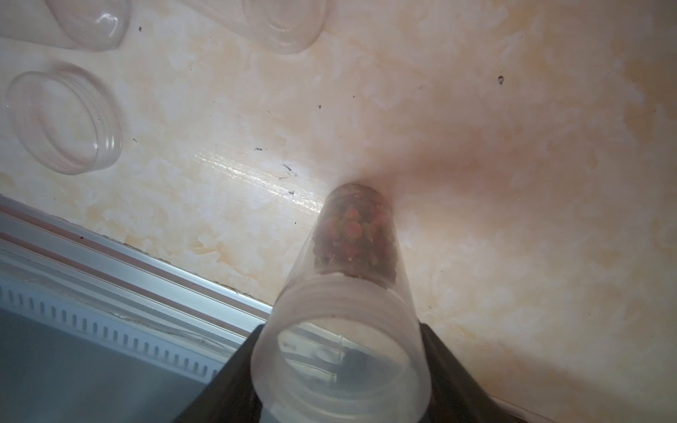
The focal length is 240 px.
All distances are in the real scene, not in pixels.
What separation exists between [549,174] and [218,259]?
26.2 cm

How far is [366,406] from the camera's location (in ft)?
0.236

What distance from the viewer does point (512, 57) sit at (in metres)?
0.142

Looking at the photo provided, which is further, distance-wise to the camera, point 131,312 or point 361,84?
point 131,312

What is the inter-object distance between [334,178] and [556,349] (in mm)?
240

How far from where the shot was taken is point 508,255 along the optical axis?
182 millimetres

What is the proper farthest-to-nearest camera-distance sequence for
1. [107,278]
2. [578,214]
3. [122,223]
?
[107,278]
[122,223]
[578,214]

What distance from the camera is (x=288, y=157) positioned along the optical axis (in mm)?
173

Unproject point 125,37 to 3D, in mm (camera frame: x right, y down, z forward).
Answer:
(-143, -103, 157)

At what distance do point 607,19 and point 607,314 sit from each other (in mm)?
201

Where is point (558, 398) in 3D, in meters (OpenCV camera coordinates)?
(0.206, 0.172, 0.224)

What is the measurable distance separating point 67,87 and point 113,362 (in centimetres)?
26.6

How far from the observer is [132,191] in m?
0.194

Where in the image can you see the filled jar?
[366,303]

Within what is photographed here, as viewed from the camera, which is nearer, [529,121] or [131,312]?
[529,121]

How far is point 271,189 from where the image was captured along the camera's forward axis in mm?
182

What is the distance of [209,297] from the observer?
223 mm

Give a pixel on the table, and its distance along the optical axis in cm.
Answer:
(512, 165), 16.1 cm

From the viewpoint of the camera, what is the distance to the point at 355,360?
0.073 metres
